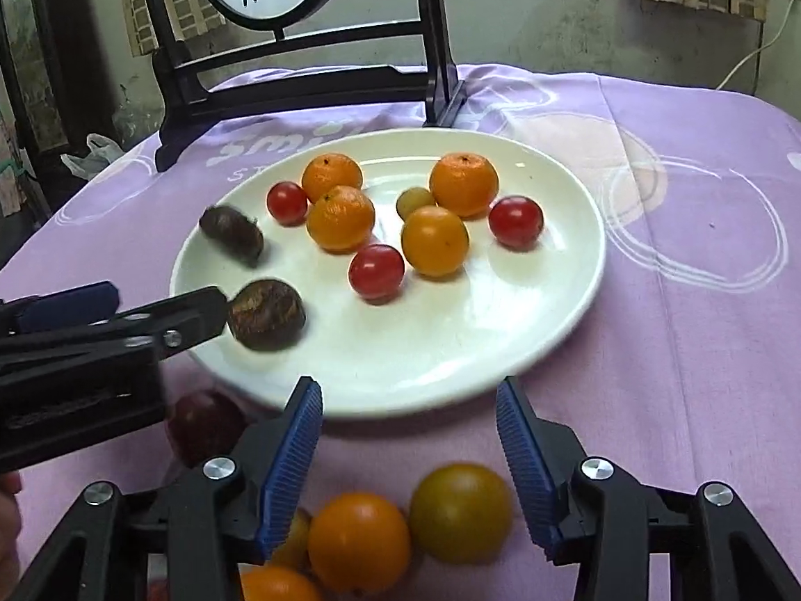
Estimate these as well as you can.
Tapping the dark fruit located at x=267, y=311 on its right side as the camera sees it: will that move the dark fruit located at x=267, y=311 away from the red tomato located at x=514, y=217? yes
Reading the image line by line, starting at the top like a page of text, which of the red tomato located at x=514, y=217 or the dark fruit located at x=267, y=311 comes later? the dark fruit
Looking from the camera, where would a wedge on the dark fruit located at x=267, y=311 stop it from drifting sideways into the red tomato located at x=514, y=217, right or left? right
